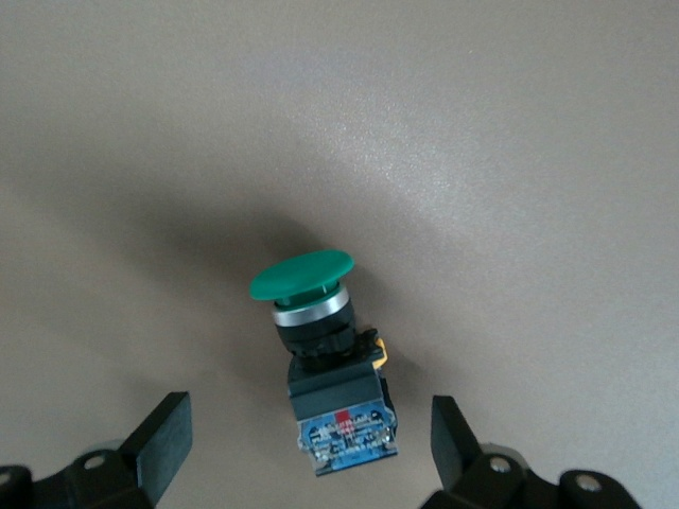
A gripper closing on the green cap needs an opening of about 0.02 meters.
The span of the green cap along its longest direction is 0.04 meters.
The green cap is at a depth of 0.14 meters.
